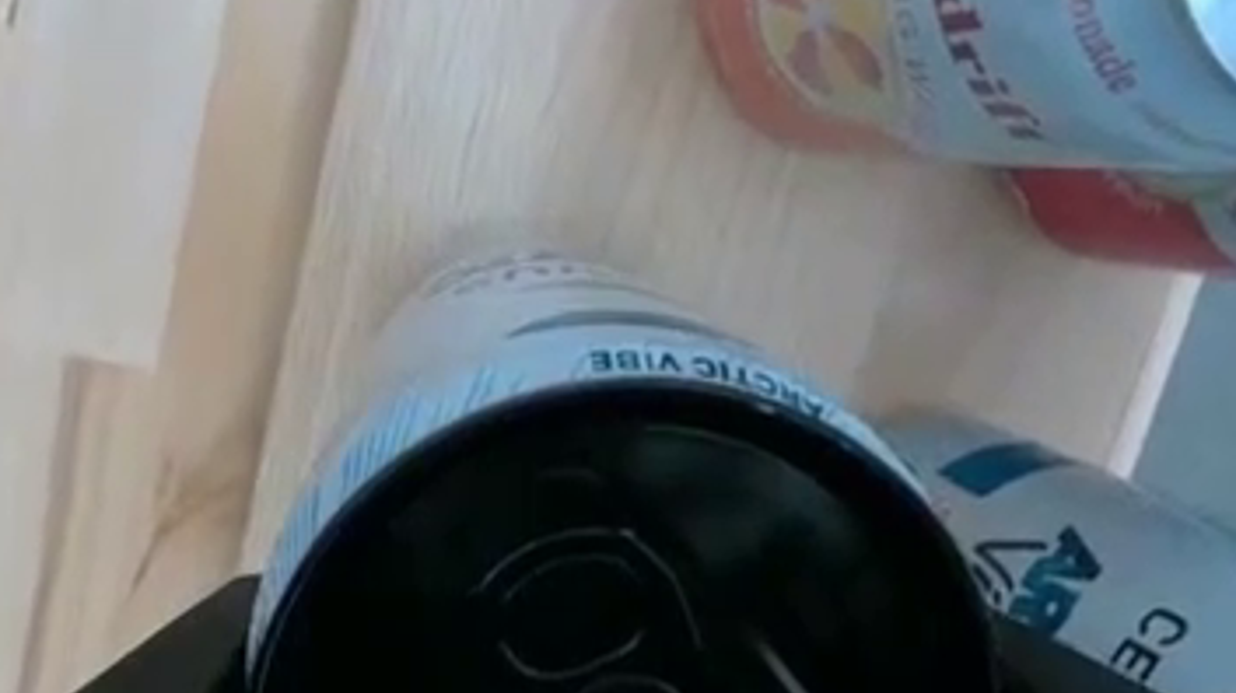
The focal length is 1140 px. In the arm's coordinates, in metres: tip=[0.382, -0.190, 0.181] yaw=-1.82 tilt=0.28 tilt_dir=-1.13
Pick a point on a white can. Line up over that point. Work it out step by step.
White can: at (565, 474)
Going straight down, the gripper lands at: (601, 640)
Offset right in the picture ≈ -0.010 m
Offset up in the picture ≈ 0.021 m
Picture right, in the arm's axes = (cos(yaw), sin(yaw)) = (cos(-1.82), sin(-1.82)) = (-0.247, -0.969)
Picture up, in the arm's axes = (-sin(yaw), cos(yaw)) = (0.969, -0.247)
Move = offset right · picture right + offset up · picture up = -0.010 · (-0.247, -0.969) + 0.021 · (0.969, -0.247) = (0.023, 0.005) m
New position = tip + move = (0.382, -0.190) + (0.023, 0.005) = (0.405, -0.185) m
Distance to move = √(0.023² + 0.005²) = 0.024 m
Lined up to begin with (within 0.02 m)? 0.024 ≥ 0.02, so no
